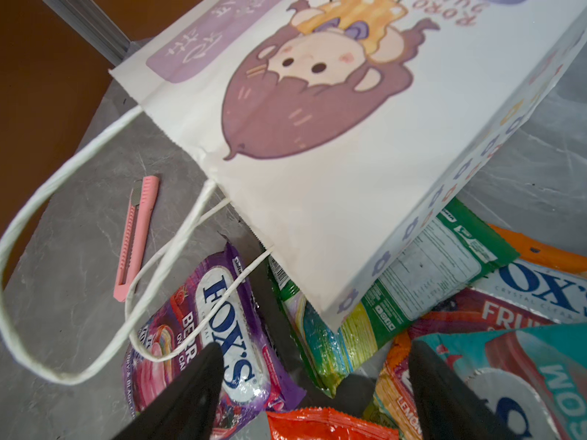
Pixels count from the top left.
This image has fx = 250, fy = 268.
How far in front of the end effector tip, along its axis, is the pink utility knife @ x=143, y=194? Reply in plain English. Counting only the direction the gripper points, the pink utility knife is ahead of the jaw tips by 227 mm.
Sideways and up-down adjustment to point the claw at the orange packet @ x=307, y=424? Reply in plain English. To center the orange packet @ x=307, y=424 on the tool axis, the gripper moves 4 mm left and 100 mm down.
whats the distance to the green snack packet @ x=456, y=251 from the gripper fingers
Reply in plain English. The green snack packet @ x=456, y=251 lies roughly 120 mm from the fingertips.
how far in front of the tool tip is the orange packet @ x=307, y=424, along the approach
Reply in plain English. Along where the gripper points, the separation between its tips and the orange packet @ x=307, y=424 is 24 mm.
So is the pink utility knife left of the fingers, or right of them? Reply in plain English. To grasp the pink utility knife, the jaws have to slide left.
